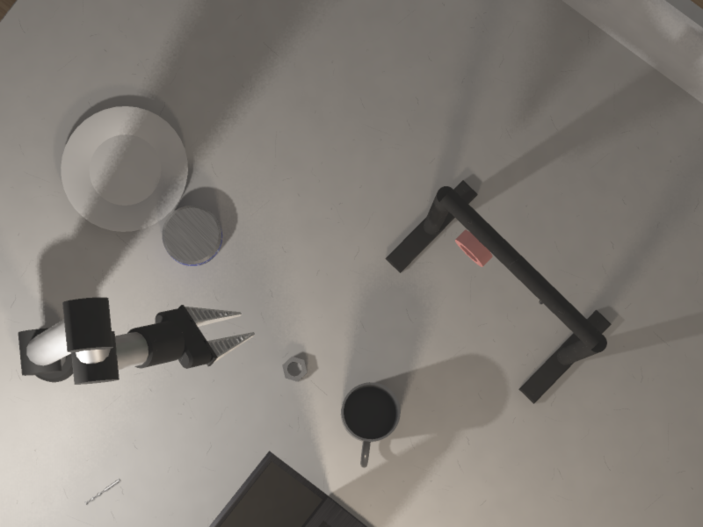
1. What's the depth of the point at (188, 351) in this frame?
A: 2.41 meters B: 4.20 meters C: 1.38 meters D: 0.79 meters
A
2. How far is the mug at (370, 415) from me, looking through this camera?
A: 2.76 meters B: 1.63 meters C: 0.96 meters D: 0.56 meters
A
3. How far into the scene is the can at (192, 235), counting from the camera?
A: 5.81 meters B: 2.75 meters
B
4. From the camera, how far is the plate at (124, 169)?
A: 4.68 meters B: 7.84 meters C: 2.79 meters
C
